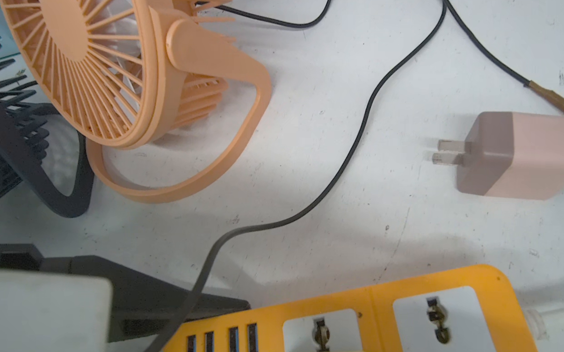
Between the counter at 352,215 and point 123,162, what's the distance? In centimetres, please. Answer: About 17.0 cm, straight-line.
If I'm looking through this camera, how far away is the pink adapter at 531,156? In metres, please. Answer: Close to 0.142 m.
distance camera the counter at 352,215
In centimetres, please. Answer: It's roughly 17.8 cm from the lens.
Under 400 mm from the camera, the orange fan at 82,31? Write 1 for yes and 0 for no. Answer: 1
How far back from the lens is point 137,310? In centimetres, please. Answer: Looks like 13.2 cm.
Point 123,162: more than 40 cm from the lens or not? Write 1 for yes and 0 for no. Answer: 0
